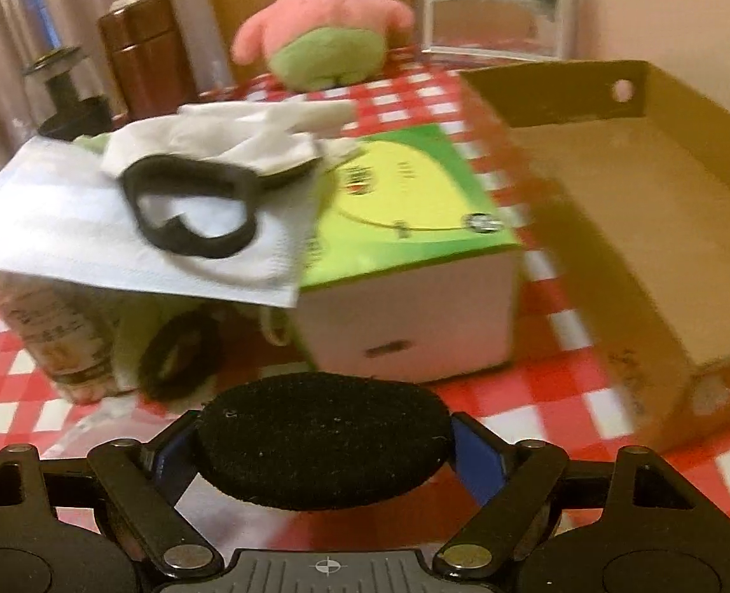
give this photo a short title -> gripper over a cluttered table
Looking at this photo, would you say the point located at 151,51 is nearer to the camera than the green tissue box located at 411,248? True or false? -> False
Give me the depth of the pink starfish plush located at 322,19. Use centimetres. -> 51.4cm
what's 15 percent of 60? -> 9
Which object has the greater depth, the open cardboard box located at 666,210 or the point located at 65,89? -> The point located at 65,89
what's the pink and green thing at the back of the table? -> a plush toy
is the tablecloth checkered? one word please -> yes
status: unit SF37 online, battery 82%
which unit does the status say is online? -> SF37
